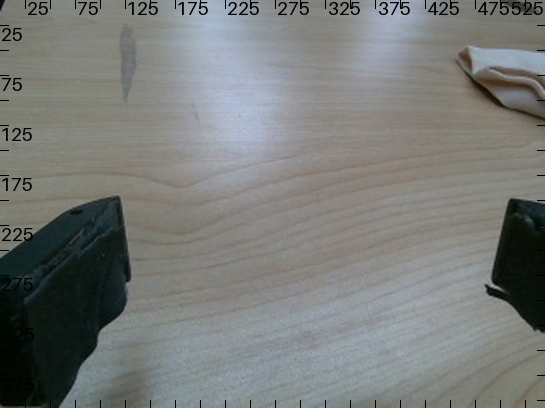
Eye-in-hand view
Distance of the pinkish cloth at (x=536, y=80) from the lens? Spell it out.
ten inches

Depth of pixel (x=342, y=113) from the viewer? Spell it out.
nine inches

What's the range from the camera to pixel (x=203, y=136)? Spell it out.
seven inches

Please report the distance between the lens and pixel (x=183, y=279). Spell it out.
five inches

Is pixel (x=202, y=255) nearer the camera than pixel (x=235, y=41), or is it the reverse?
pixel (x=202, y=255)

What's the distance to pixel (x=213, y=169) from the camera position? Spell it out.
seven inches

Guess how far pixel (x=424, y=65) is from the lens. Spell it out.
eleven inches

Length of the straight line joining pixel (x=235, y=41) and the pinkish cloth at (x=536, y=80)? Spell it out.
eight inches

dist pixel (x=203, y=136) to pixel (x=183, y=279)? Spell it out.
three inches

